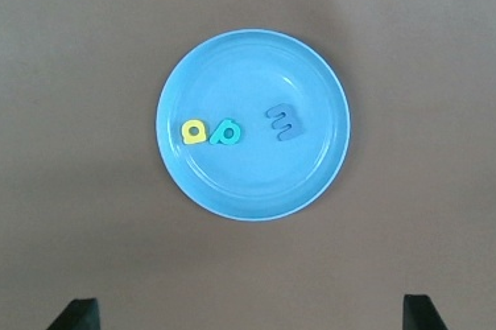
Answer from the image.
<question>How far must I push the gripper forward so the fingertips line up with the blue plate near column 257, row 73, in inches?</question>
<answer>14.9</answer>
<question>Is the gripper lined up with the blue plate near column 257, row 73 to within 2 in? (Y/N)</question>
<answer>N</answer>
